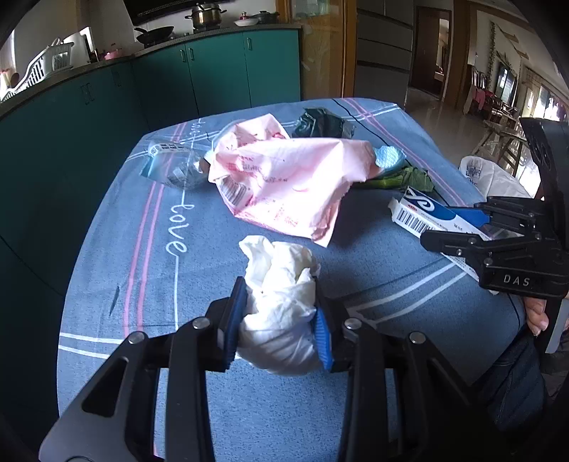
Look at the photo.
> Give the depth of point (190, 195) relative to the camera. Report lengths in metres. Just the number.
0.222
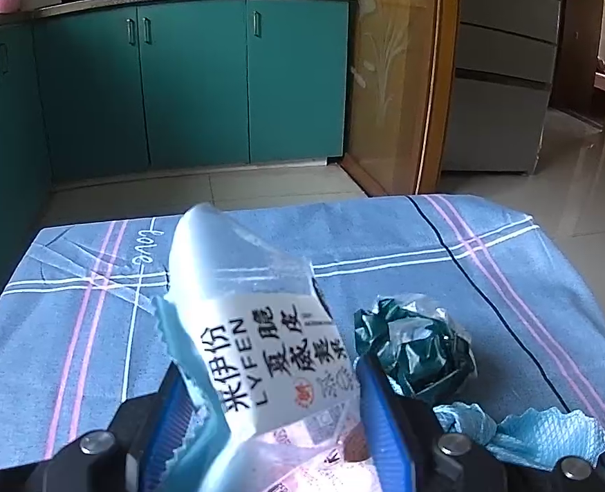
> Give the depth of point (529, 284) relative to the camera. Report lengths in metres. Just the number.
0.359
